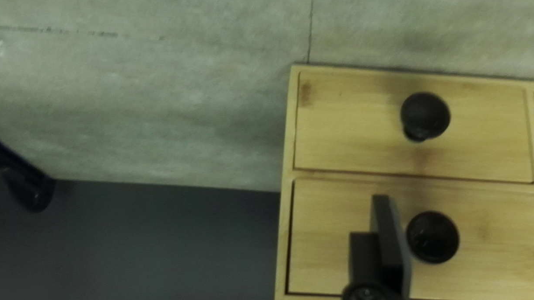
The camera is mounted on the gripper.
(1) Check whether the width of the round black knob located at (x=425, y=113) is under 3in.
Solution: yep
